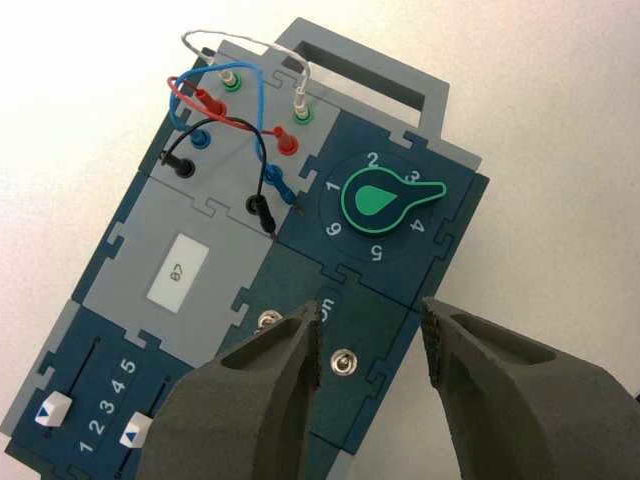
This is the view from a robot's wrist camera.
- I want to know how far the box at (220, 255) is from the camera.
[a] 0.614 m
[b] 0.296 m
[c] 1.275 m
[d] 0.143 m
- [b] 0.296 m
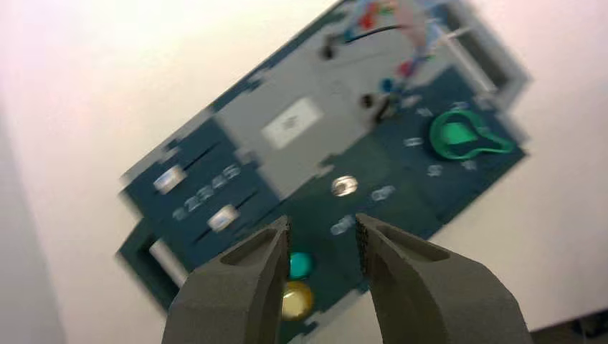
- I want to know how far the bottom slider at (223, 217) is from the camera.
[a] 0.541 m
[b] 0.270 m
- [b] 0.270 m
